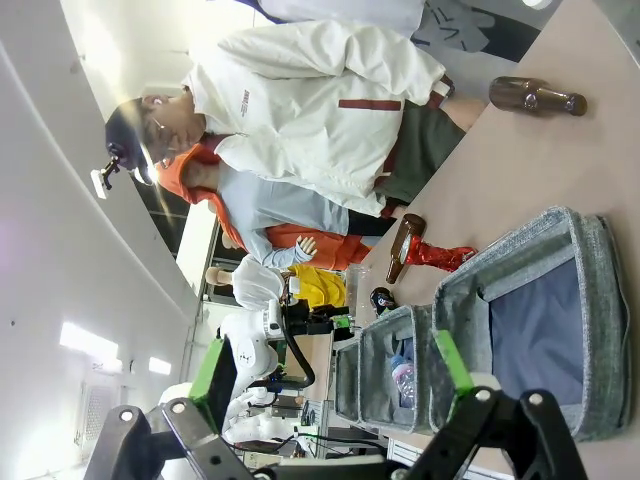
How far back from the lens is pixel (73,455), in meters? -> Around 1.924 m.
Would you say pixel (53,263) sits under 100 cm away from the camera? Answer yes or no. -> no
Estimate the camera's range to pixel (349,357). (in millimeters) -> 1124 mm from the camera.
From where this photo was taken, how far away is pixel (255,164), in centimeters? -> Roughly 89.1 cm from the viewpoint.
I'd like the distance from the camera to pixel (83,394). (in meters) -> Around 2.217 m.
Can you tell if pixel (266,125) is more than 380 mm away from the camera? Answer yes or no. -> yes
